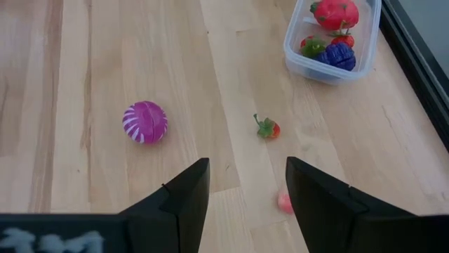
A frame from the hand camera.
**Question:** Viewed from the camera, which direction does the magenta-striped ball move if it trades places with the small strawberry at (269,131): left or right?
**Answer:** Right.

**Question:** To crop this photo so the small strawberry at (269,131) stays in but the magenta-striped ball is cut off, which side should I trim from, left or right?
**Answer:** Left.

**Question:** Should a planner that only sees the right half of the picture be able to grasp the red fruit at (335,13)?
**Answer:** Yes.

